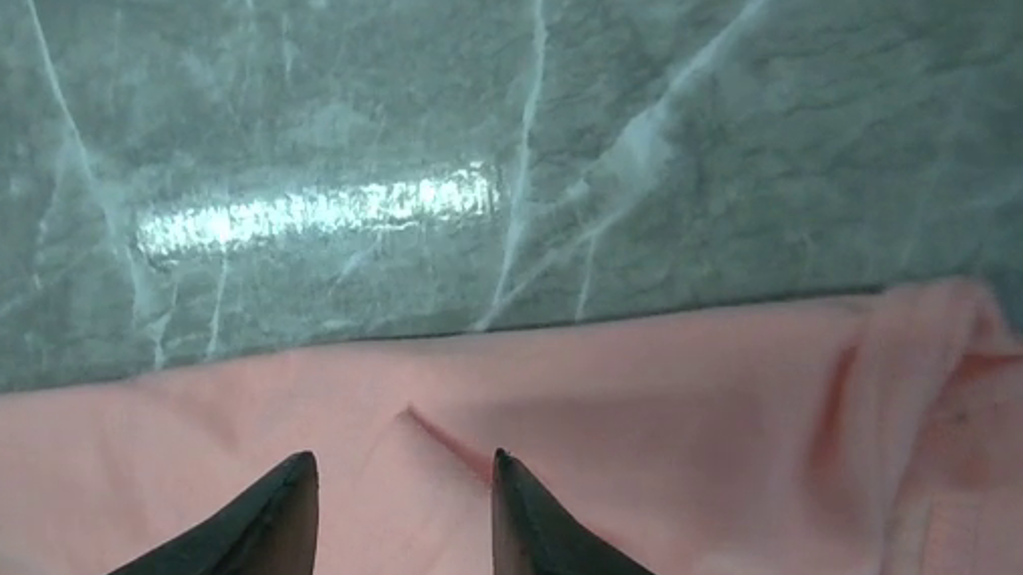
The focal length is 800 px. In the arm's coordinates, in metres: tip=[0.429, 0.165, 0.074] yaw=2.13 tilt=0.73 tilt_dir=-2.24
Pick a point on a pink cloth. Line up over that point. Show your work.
Pink cloth: at (832, 448)
Going straight down, the gripper lands at: (474, 408)
Gap right in the image ≈ 0.083 m
Gap up in the image ≈ -0.003 m
Image right, in the arm's axes = (cos(yaw), sin(yaw)) = (cos(2.13), sin(2.13)) = (-0.531, 0.848)
Image up, in the arm's axes = (-sin(yaw), cos(yaw)) = (-0.848, -0.531)
Move = gap right × image right + gap up × image up = 0.083 × (-0.531, 0.848) + (-0.003) × (-0.848, -0.531) = (-0.042, 0.072) m
New position = tip + move = (0.429, 0.165) + (-0.042, 0.072) = (0.387, 0.237) m
Length of the move = √((-0.042)² + 0.072²) = 0.083 m
Already lined up (within 0.02 m)? 0.083 ≥ 0.02, so no
